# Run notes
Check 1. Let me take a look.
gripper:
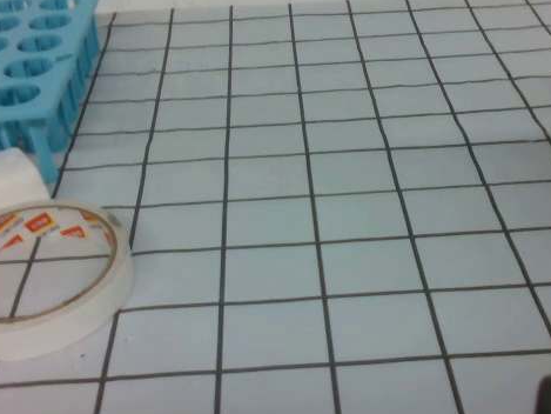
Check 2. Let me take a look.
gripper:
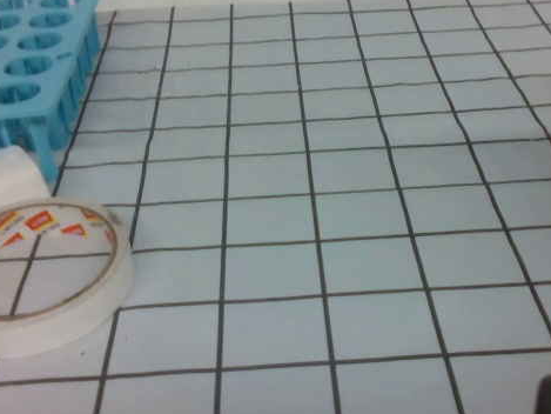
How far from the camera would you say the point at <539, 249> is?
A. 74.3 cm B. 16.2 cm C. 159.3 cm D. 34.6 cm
D
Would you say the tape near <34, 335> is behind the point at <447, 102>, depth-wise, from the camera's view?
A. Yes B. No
B
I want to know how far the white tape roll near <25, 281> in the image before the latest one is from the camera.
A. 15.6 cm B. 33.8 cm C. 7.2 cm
B
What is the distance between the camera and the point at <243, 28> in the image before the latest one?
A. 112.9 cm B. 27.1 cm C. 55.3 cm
C
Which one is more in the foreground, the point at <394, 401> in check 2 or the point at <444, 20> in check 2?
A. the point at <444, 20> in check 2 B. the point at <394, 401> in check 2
B
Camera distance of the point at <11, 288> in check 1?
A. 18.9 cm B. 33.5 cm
B
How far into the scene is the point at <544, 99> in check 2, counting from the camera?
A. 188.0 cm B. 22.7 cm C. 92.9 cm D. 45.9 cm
D
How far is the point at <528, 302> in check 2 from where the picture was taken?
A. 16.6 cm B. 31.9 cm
B
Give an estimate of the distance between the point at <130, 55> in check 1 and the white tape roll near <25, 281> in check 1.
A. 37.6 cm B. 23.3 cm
B
